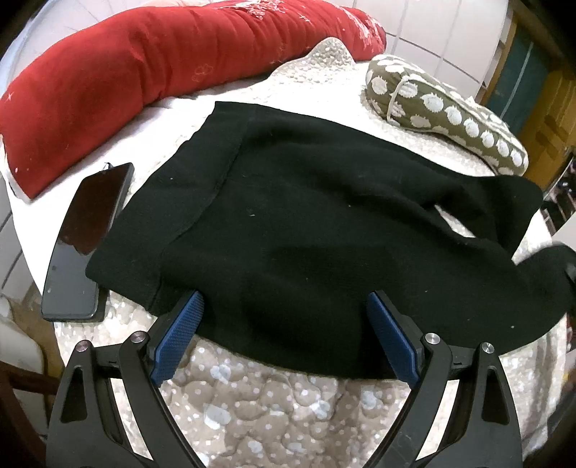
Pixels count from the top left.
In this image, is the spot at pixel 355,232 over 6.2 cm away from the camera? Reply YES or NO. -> YES
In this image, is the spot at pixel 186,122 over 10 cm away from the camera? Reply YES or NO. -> YES
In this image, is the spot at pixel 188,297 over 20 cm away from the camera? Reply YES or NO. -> NO
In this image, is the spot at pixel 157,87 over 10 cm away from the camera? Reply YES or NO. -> YES
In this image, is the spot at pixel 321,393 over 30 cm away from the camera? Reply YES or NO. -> NO
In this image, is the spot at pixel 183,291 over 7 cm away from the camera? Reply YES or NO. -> YES
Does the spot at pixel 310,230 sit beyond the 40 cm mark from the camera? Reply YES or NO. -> NO
